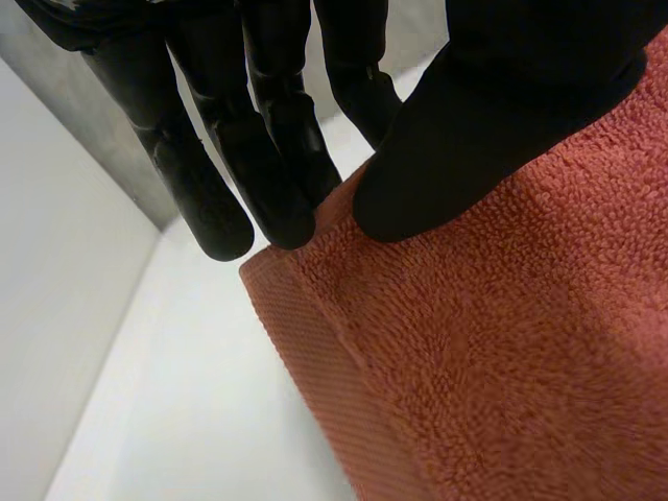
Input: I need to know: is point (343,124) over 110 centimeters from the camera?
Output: no
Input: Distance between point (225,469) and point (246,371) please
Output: 6.9 centimeters
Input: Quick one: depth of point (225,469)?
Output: 23.5 centimeters
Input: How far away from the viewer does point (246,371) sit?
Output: 29.0 centimeters
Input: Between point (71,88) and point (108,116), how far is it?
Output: 5.5 centimeters
